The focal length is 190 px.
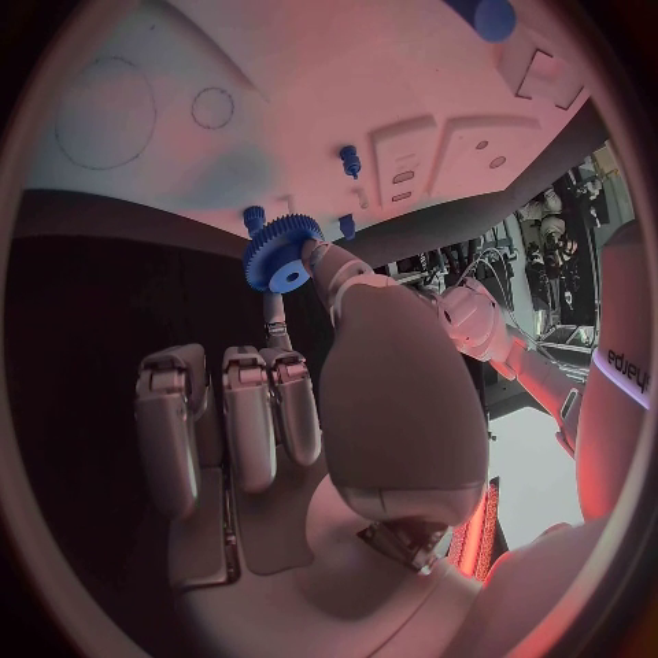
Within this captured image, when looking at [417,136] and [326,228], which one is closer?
[417,136]

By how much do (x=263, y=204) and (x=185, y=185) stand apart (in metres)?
0.078

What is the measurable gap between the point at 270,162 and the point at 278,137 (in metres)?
0.022

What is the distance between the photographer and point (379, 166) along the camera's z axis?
0.454 feet

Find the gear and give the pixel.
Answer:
(283, 254)

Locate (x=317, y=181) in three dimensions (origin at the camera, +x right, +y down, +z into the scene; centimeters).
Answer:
(-0.6, -11.2, 15.5)

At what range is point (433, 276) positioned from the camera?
50.35 inches

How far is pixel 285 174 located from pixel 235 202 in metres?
0.051

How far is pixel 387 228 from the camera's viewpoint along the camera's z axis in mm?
312

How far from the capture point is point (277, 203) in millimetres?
168

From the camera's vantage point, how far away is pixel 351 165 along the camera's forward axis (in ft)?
0.408

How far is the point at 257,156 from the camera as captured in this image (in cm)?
10.7

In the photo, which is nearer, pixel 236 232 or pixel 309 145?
pixel 309 145

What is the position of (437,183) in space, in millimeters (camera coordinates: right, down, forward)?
(134, -137, 168)

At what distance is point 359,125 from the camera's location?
0.332ft

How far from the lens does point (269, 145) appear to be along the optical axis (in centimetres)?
10.2

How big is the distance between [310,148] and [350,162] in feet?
0.107

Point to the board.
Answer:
(152, 139)

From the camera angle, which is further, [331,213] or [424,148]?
[331,213]
